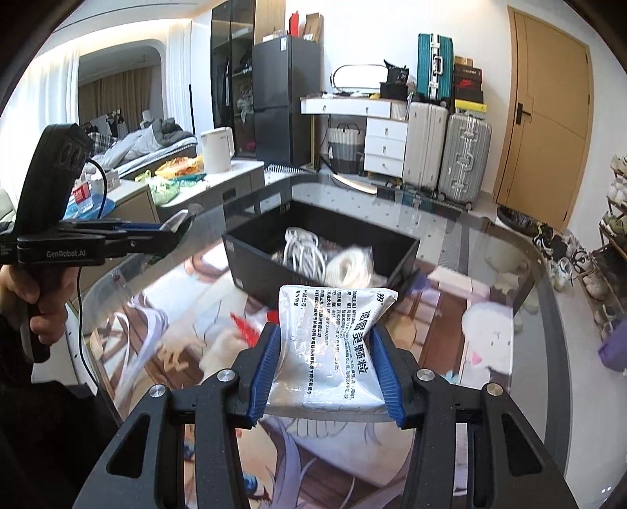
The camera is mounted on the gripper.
Is the gap between the camera and the black box seen at x=258, y=269 smaller than 0.5 m? Reply YES or NO. Answer: YES.
Please report the distance between the lens and the kettle seen at x=218, y=150. I need it in m. Just the number. Answer: 0.97
What's the depth to the white plush seen at x=488, y=336, in m? Just the number. Answer: 0.22
